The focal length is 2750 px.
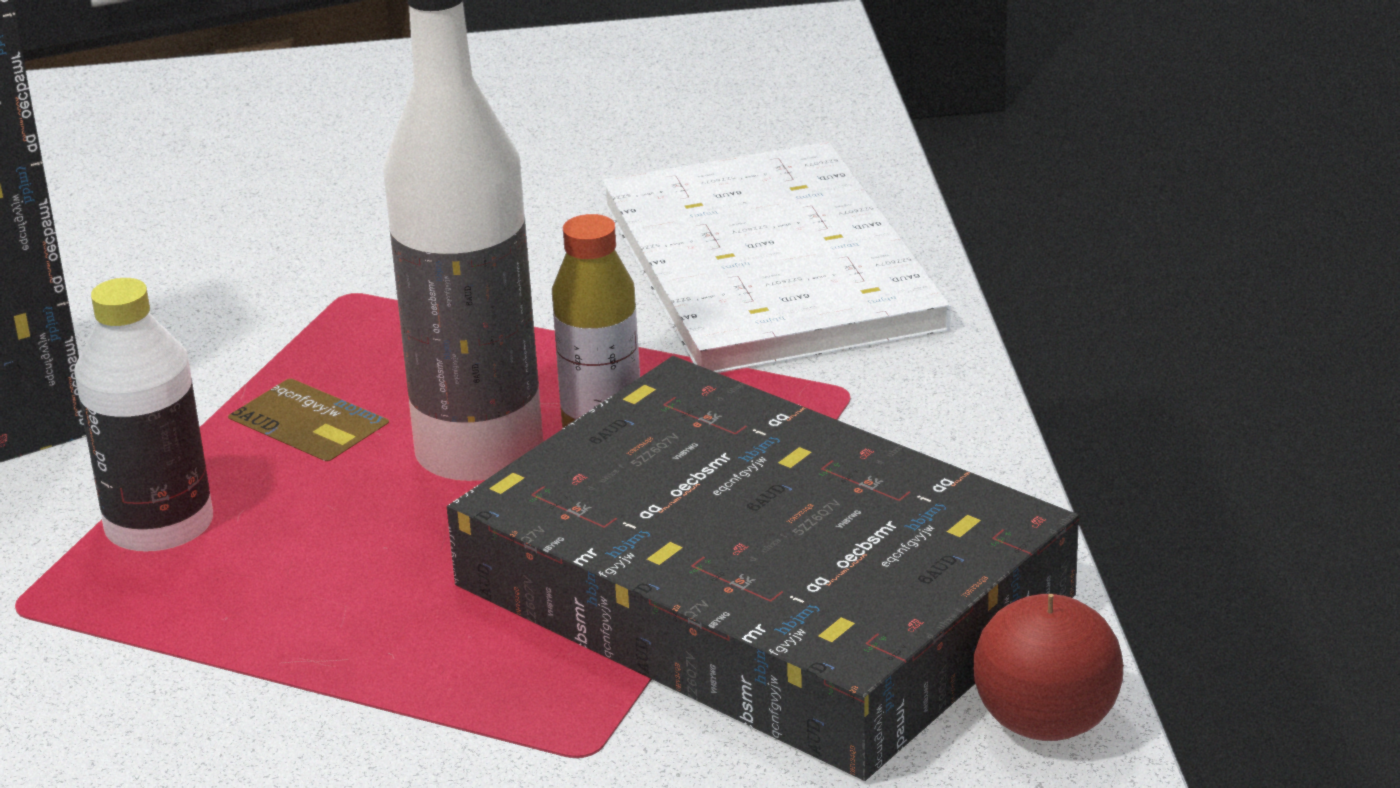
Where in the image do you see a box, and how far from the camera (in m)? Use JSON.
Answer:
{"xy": [762, 559], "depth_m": 1.418}

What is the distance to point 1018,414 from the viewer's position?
1.628m

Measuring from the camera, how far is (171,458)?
151.5cm

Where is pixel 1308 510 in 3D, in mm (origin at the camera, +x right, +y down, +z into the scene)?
(593, 114, 2681)

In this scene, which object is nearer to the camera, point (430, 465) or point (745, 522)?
point (745, 522)

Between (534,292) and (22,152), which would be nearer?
(22,152)

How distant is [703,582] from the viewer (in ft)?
4.602

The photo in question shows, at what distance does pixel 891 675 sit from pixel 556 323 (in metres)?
0.356

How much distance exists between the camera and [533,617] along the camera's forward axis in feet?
4.808

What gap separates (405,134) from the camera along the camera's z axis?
4.901ft

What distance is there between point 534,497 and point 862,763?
24.7cm

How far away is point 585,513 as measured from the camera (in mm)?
1459

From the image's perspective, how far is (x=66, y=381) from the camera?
1.622m

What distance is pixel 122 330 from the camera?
1483mm

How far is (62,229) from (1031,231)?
154.2 cm

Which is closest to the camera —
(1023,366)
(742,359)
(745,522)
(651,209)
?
(745,522)

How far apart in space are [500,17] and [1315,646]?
1670 millimetres

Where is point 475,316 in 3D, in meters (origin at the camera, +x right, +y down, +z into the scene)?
(-0.125, -0.043, 1.530)
